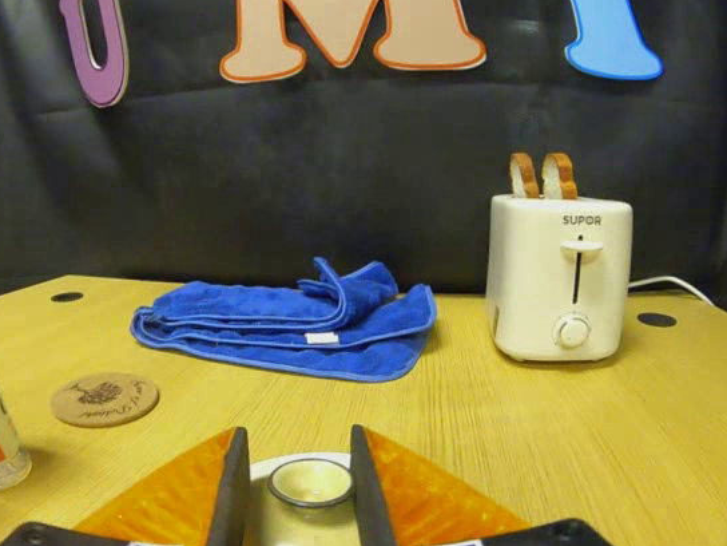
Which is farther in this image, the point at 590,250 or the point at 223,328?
the point at 223,328

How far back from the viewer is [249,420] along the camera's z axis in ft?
0.97

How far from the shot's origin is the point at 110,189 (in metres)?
0.65

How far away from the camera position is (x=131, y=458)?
0.746ft

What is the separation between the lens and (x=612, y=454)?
231 mm

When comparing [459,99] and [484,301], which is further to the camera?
[484,301]

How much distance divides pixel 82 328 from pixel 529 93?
2.331ft

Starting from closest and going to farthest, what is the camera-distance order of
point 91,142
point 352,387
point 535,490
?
point 535,490 < point 352,387 < point 91,142

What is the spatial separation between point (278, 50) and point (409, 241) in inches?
14.67

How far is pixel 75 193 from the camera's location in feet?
2.17

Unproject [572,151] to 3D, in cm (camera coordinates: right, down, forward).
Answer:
(30.7, -19.0, 54.4)

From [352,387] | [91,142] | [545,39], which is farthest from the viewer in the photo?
[91,142]

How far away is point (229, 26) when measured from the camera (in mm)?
523

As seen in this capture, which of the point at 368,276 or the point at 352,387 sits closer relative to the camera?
the point at 352,387

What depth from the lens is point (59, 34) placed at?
540 millimetres

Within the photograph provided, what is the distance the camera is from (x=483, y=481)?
22.7 cm

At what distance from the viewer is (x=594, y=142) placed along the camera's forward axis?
53.2cm

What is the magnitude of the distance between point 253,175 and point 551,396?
1.714 ft

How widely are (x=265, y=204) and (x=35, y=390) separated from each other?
444 millimetres

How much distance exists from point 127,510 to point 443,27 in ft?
2.11

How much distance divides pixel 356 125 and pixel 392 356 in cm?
36.8

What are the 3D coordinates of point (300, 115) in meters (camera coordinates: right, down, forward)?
(-0.087, -0.257, 0.574)

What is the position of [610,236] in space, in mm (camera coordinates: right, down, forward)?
(224, -34, 340)
